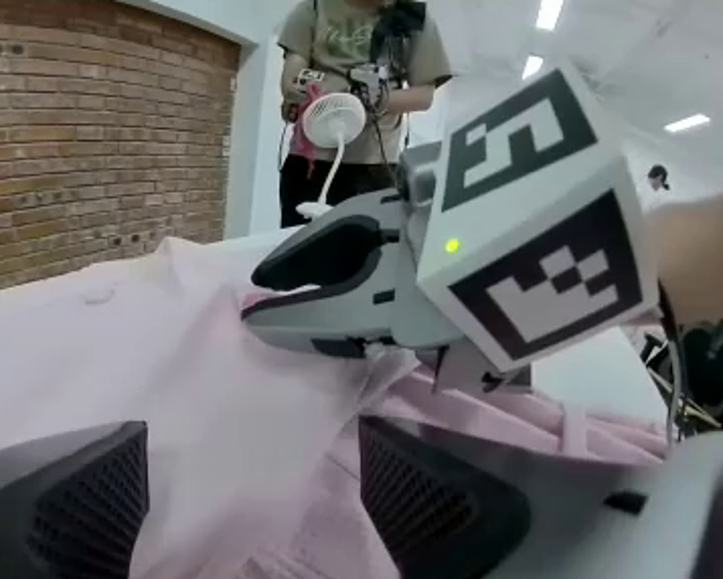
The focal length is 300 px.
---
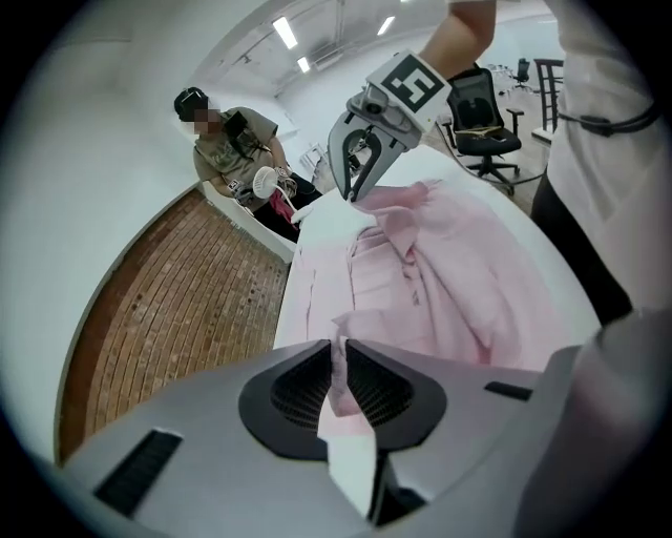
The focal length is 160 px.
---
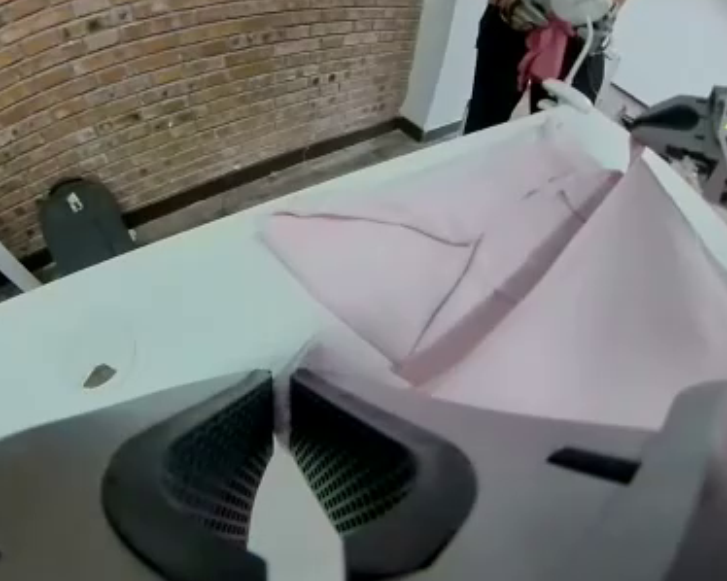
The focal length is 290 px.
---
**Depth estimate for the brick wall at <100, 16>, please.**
36.9 centimeters.

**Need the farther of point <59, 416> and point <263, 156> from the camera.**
Point <263, 156>.

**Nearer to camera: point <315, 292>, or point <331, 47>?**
Point <315, 292>.

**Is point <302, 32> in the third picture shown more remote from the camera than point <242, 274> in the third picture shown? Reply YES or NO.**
YES.

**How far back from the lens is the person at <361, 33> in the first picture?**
80.1 centimeters.

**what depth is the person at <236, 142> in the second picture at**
69.7 centimeters.

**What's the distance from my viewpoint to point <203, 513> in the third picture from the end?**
10.0 centimeters.

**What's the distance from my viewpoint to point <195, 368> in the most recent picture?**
16.1 centimeters.

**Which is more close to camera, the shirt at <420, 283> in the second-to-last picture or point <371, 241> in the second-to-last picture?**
The shirt at <420, 283> in the second-to-last picture.

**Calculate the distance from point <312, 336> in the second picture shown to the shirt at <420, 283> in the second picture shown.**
22.5 centimeters.

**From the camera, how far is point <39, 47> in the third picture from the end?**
43.9 centimeters.

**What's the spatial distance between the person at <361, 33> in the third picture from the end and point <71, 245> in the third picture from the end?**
130.1 centimeters.

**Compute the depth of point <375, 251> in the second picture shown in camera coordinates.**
33.5 centimeters.

